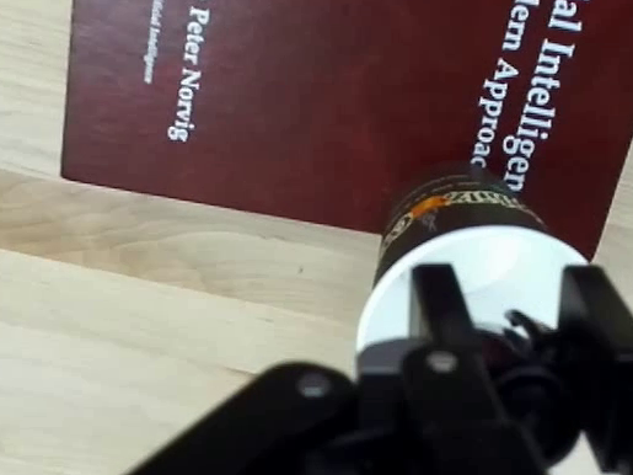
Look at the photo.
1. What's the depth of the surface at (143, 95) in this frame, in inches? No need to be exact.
15 inches
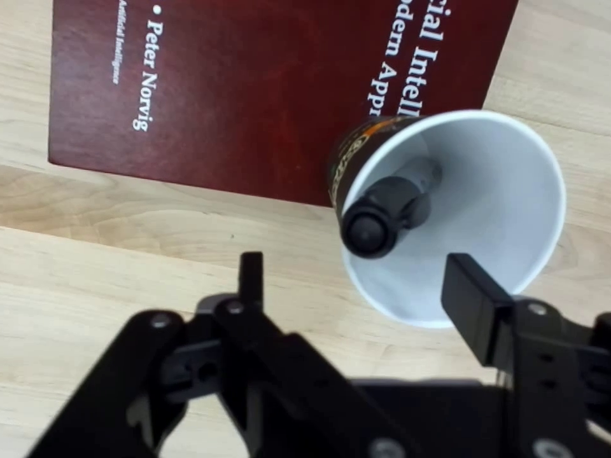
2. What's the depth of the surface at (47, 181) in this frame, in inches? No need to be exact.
12 inches
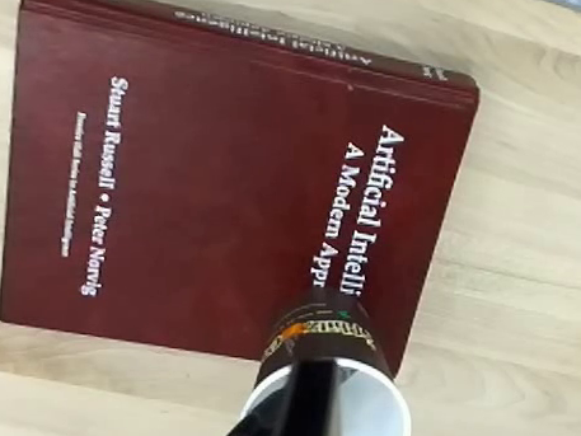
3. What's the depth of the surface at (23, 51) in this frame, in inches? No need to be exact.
20 inches
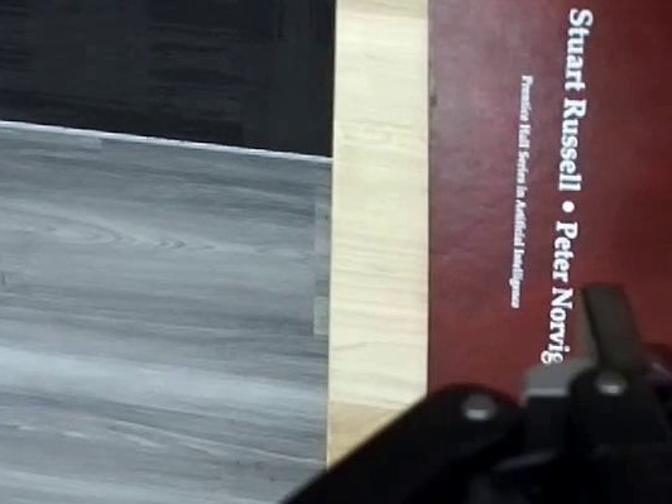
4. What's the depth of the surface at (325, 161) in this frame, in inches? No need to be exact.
51 inches
